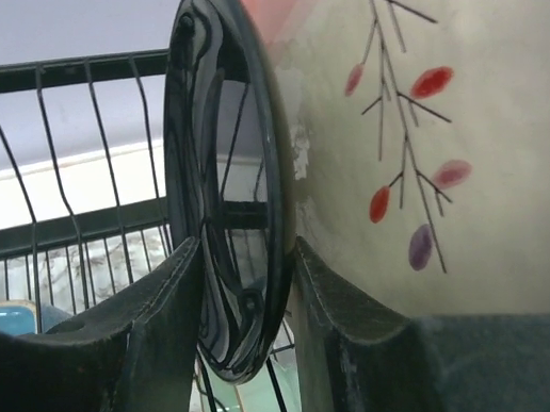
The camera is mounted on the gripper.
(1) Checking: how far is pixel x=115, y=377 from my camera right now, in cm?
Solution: 6.2 centimetres.
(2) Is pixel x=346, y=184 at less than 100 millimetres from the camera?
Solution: No.
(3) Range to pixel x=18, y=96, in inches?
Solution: 15.1 inches.
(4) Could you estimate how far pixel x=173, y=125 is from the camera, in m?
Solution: 0.220 metres.
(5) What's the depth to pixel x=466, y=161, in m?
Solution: 0.092 metres.
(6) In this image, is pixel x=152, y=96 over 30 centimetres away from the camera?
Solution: Yes.
